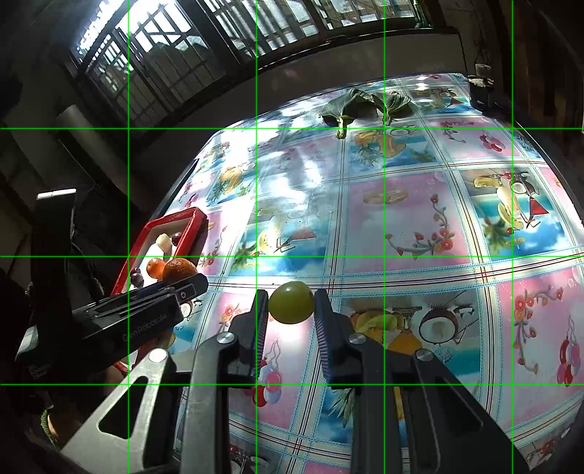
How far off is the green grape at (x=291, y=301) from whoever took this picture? approximately 11.5 cm
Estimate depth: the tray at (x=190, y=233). approximately 33.5 cm
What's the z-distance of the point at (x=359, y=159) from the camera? approximately 29.7 cm
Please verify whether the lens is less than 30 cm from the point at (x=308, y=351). yes
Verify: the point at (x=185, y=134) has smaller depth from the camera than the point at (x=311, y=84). no
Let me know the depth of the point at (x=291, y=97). approximately 113.6 cm
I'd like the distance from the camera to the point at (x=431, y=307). approximately 15.0 cm
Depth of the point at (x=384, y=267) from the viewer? approximately 19.2 cm
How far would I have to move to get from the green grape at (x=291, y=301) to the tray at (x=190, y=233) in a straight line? approximately 27.6 cm
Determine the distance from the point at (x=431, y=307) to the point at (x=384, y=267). approximately 5.9 cm
